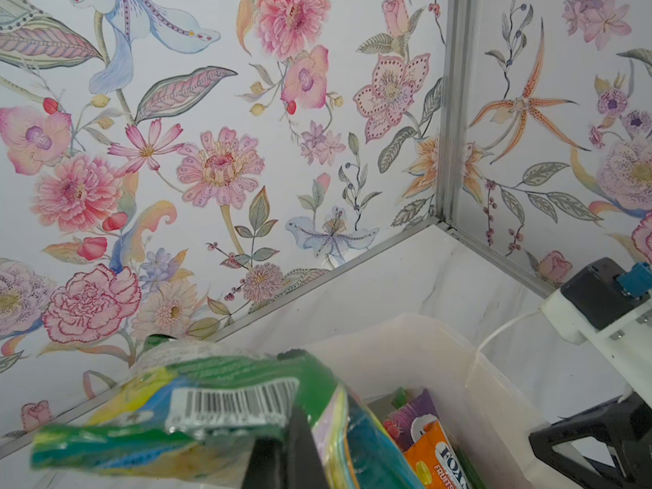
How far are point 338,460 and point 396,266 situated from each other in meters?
0.73

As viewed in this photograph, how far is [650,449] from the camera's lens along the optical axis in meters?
0.23

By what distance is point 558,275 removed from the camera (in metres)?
0.78

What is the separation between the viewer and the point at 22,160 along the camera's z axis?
1.496ft

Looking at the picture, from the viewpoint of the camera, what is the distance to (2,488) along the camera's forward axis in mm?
558

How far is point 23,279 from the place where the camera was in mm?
528

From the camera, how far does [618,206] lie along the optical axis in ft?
2.06

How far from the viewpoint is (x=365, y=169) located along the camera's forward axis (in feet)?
2.58

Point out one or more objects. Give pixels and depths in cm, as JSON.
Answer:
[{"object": "green packet", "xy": [218, 414], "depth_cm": 8.6}]

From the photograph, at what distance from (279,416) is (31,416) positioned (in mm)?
786

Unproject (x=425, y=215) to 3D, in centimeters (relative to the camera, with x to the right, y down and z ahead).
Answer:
(23.8, -6.9, 95.2)

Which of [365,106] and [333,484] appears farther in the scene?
[365,106]

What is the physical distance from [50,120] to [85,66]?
0.269 ft

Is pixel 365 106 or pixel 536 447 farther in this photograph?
pixel 365 106

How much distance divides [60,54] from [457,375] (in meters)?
0.57

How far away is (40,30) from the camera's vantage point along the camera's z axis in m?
0.40

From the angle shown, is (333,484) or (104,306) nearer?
(333,484)

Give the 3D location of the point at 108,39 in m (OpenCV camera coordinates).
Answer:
(-0.281, -0.248, 0.445)
